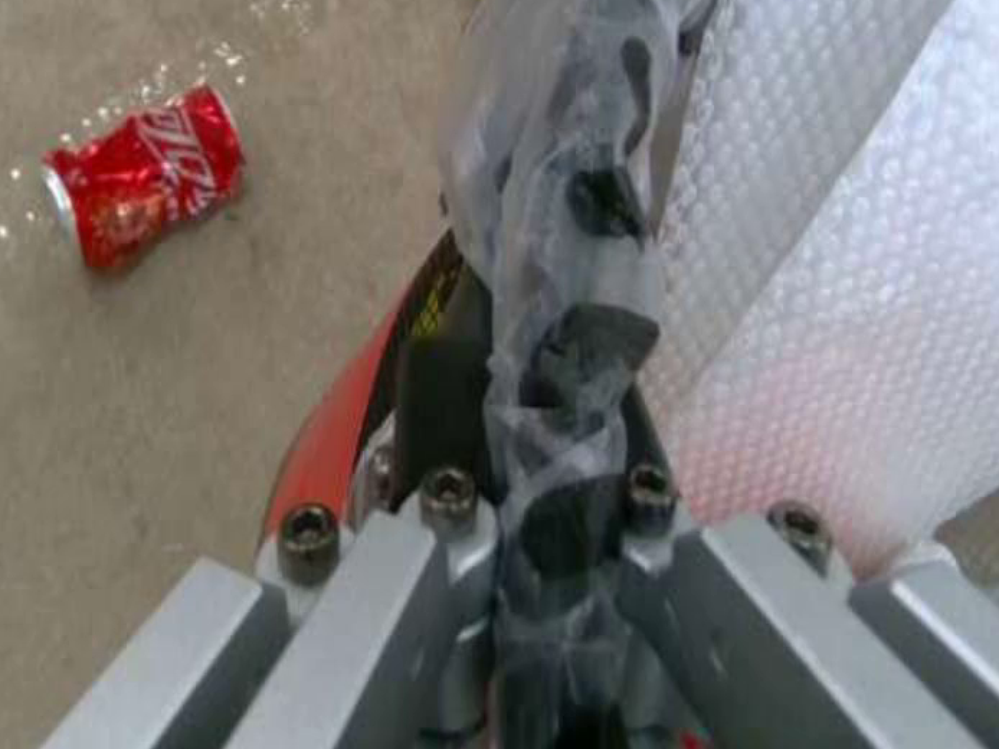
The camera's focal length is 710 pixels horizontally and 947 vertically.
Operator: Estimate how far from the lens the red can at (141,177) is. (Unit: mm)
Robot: The depth is 470 millimeters.
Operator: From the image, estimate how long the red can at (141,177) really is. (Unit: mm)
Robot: Roughly 120 millimeters at its longest.
